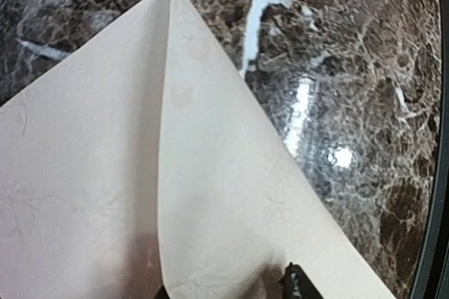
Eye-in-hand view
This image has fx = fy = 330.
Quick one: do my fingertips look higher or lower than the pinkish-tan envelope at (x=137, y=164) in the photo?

Lower.

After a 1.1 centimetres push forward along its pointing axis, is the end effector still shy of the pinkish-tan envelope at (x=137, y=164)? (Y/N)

Y.

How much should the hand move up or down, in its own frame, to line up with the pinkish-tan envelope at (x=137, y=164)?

2.9 centimetres up.

